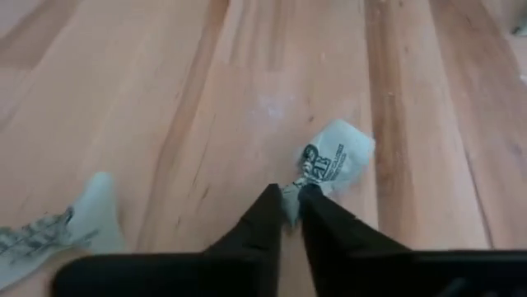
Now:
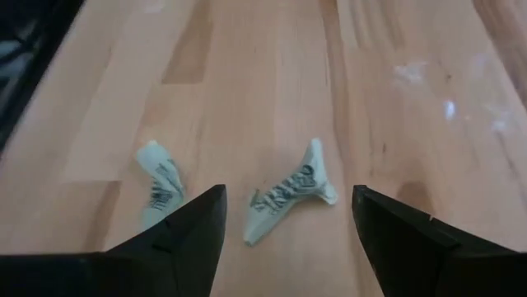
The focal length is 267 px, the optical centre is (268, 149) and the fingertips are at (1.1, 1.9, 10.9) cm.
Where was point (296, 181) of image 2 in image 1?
[45, 228]
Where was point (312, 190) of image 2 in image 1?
[69, 242]
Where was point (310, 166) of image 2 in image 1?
[72, 208]
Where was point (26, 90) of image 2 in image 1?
out of view
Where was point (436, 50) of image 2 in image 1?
[310, 85]
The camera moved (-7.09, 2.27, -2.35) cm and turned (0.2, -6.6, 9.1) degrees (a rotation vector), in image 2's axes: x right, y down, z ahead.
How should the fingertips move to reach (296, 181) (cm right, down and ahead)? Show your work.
Same point in image 1: (45, 228)
Lens distortion: small
Without the rotation = (45, 228) rotated by (-0.2, 6.6, -9.1) degrees = (106, 252)
Parallax in x = 106 - 296 = -190 px
Pixels from centre = 106 - 268 = -162 px
Depth = (focal length * move right - pixels from centre * move ahead) / parallax = (267 * (-7.09) - (-162) * (-2.35)) / (-190) = (-1893.03 - 380.7) / (-190) = -2273.73 / (-190) = 12.0 cm
Right of the camera = (x - centre x) * depth / focal length = (296 - 268) * 12.0 / 267 = 1.3 cm
Down from the camera = (y - centre y) * depth / focal length = (181 - 149) * 12.0 / 267 = 1.4 cm
Offset = (right, down, depth) - fingertips = (1.3, 1.4, 12.0) - (1.1, 1.9, 10.9) = (0.2, -0.5, 1.1) cm
Is that point where the fingertips would close? maybe
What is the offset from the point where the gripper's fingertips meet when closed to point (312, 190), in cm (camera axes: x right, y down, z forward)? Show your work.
Same point in image 1: (69, 242)
Lens distortion: small
Without the rotation = (69, 242) rotated by (-0.2, 6.6, -9.1) degrees = (128, 262)
Parallax in x = 128 - 312 = -184 px
Pixels from centre = 128 - 268 = -140 px
Depth = (focal length * move right - pixels from centre * move ahead) / parallax = (267 * (-7.09) - (-140) * (-2.35)) / (-184) = (-1893.03 - 329) / (-184) = -2222.03 / (-184) = 12.1 cm
Right of the camera = (x - centre x) * depth / focal length = (312 - 268) * 12.1 / 267 = 2.0 cm
Down from the camera = (y - centre y) * depth / focal length = (190 - 149) * 12.1 / 267 = 1.9 cm
Offset = (right, down, depth) - fingertips = (2.0, 1.9, 12.1) - (1.1, 1.9, 10.9) = (0.9, 0.0, 1.2) cm
Is that point where the fingertips would close? maybe
